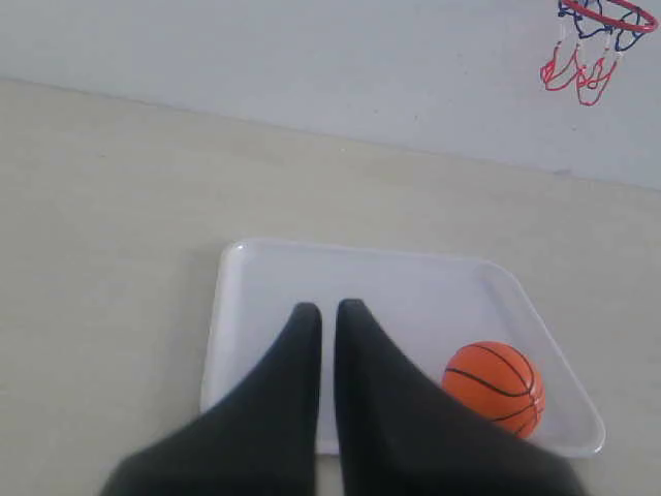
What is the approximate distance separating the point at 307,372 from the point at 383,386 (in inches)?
0.51

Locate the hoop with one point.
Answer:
(596, 31)

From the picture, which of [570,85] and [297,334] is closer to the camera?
[297,334]

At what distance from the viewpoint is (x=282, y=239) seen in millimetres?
455

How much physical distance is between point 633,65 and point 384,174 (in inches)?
12.86

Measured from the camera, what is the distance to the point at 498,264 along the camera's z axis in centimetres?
48.6

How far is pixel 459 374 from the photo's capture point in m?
0.304

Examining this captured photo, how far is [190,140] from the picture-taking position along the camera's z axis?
58.8 cm

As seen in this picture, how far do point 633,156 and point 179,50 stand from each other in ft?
1.970

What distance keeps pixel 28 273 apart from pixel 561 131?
61.7 cm

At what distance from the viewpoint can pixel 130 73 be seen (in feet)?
2.058

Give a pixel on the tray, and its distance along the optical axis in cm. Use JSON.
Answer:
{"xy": [362, 269], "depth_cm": 44.1}

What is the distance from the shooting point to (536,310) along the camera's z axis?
437 mm

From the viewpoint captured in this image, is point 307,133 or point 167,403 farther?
point 307,133

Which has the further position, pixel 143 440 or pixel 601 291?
pixel 601 291

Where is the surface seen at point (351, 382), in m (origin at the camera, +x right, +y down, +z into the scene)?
(0.004, 0.027, 0.088)

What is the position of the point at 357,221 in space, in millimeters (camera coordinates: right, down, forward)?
(29, -3, 504)

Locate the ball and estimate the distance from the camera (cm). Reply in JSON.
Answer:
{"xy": [495, 388], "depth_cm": 28.8}

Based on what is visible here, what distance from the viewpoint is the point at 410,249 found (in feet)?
1.575

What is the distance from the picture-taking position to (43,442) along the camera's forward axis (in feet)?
0.875
